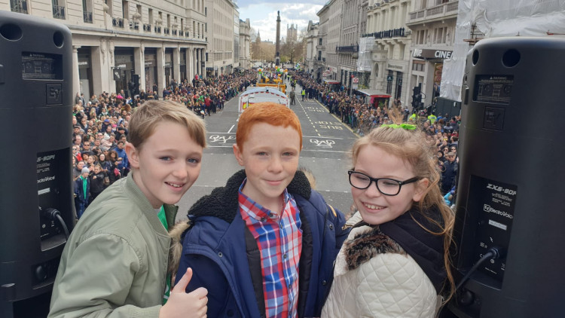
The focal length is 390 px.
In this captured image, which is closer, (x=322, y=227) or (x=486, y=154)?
(x=486, y=154)

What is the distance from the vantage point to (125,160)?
11.1 metres

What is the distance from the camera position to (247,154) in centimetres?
231

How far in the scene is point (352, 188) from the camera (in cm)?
248

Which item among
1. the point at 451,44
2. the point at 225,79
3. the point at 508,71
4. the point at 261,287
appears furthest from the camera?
the point at 225,79

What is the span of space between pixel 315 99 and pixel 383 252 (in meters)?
48.7

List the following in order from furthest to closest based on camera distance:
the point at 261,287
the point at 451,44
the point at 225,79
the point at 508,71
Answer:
the point at 225,79 > the point at 451,44 > the point at 261,287 > the point at 508,71

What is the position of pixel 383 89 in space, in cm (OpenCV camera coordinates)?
(1054, -725, 4072)

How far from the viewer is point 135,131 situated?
7.57 ft

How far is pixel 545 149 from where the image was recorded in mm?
1848

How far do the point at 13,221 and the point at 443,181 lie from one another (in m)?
8.96

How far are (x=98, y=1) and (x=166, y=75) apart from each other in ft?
57.4

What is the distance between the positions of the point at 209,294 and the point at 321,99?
45034mm

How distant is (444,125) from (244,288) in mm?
15690

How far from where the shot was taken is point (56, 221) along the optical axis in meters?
2.57

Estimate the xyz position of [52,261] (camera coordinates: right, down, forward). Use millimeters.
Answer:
(-1469, 651, 2498)

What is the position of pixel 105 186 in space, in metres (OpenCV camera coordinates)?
(-4.02, 0.62, 8.87)

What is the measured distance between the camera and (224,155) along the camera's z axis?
16.2 m

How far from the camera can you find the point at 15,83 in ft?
7.03

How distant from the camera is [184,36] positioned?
45.4 m

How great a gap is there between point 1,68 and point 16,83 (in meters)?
0.10

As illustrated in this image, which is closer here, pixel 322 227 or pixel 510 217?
pixel 510 217
